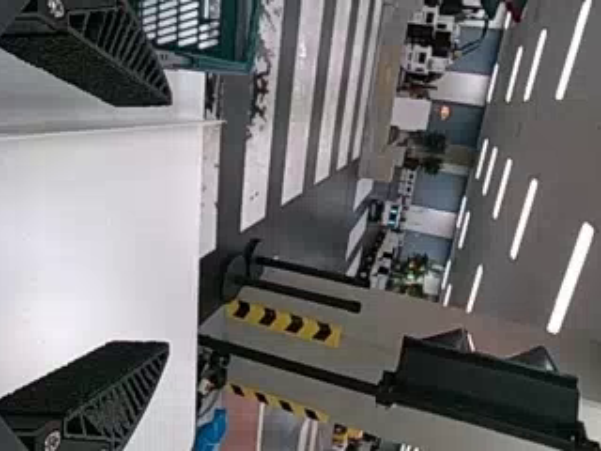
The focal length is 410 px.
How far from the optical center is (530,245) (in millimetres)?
5432

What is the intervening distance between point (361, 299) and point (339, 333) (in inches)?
22.27

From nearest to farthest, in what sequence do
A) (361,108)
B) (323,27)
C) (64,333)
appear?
1. (64,333)
2. (323,27)
3. (361,108)

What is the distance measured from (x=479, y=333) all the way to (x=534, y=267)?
2.885 meters

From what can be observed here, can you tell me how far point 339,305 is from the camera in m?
2.498

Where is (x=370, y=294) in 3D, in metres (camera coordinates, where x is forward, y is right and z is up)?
(3.178, 0.556, -0.538)

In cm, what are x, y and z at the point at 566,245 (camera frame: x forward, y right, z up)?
(418.1, 284.5, -21.2)

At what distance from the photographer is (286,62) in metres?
2.916

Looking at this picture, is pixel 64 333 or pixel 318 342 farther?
pixel 318 342

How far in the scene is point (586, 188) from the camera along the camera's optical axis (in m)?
3.944

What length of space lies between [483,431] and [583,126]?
12.262ft

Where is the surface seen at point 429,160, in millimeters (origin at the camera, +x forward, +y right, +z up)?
(14393, 4634, 2334)

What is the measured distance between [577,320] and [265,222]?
291.8 cm

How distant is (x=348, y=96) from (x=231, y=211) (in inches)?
115.36

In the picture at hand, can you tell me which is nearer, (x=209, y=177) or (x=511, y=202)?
(x=209, y=177)

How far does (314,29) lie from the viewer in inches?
129.54

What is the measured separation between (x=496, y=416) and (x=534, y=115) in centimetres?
664.9

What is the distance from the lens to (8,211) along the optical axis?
0.409 m

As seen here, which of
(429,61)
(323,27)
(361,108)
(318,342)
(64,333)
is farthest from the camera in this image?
(429,61)

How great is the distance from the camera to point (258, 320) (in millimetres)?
2724

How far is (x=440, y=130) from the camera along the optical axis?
14121 millimetres

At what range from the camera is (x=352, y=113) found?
535.2 cm

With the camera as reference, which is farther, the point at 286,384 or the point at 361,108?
the point at 361,108
